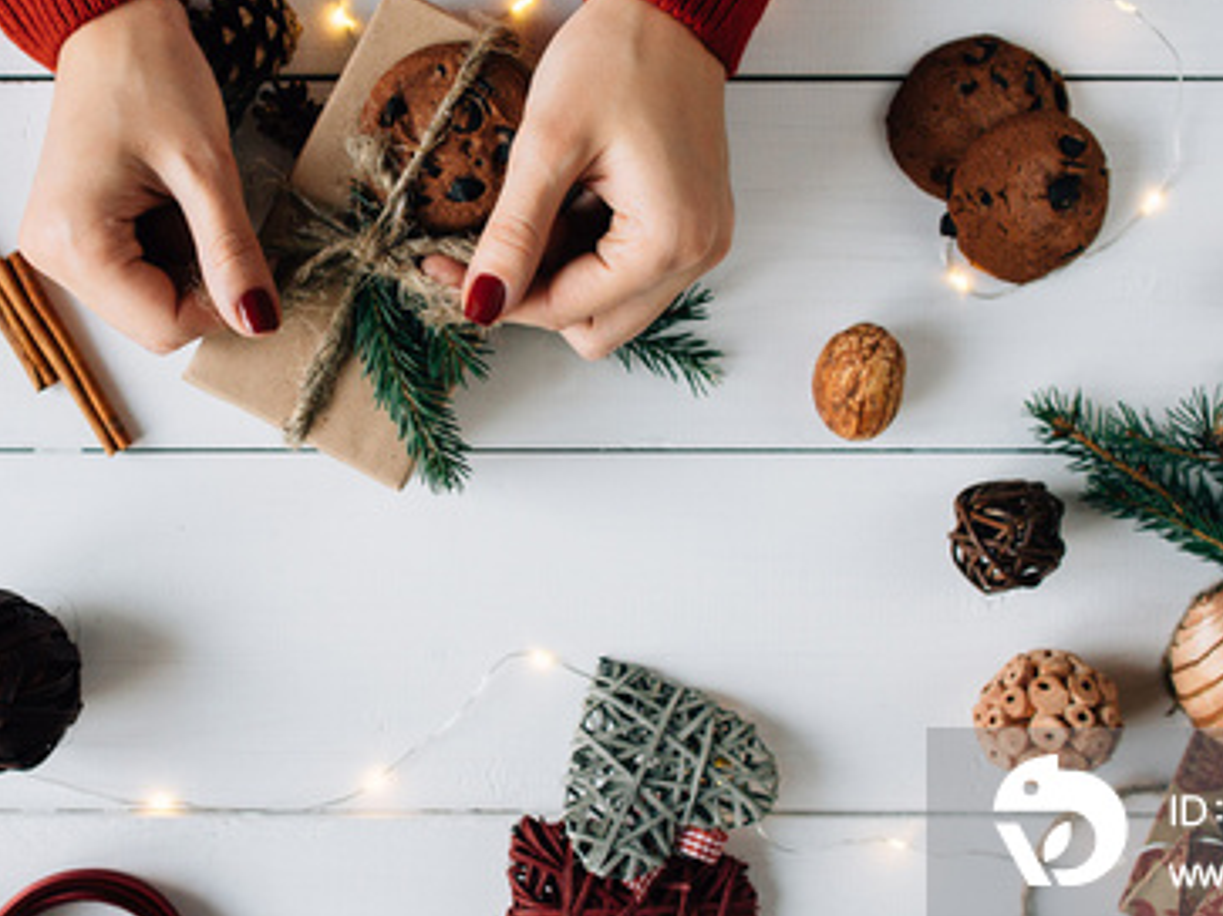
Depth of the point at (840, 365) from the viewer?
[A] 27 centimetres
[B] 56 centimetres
B

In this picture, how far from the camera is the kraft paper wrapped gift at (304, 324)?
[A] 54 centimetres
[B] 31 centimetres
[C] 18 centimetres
A

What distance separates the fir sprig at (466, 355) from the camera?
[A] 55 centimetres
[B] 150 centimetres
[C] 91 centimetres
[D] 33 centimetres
A

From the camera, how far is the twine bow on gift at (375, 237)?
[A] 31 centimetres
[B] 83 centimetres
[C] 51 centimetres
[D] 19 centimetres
C

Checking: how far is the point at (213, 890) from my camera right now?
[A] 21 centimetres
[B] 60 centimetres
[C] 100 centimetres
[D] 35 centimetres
B

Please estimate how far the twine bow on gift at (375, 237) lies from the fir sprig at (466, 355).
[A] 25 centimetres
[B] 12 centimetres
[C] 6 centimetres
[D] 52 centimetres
C

